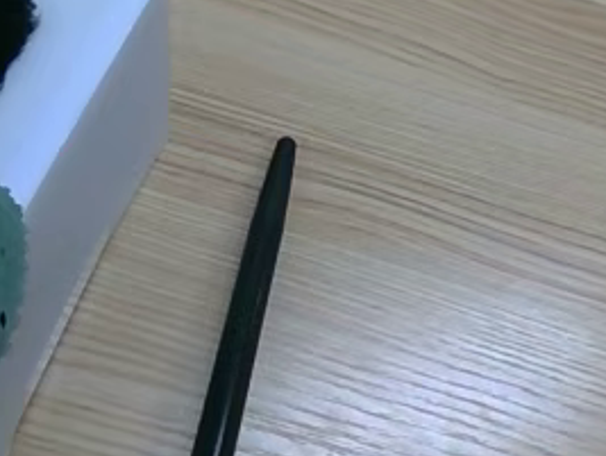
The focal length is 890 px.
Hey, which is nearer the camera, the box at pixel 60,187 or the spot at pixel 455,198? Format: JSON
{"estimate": "box at pixel 60,187"}
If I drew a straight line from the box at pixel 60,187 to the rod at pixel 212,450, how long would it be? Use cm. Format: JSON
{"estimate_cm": 8.8}
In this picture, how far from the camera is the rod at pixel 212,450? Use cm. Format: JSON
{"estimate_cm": 26.5}
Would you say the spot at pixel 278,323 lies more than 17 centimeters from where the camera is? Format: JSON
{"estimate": true}
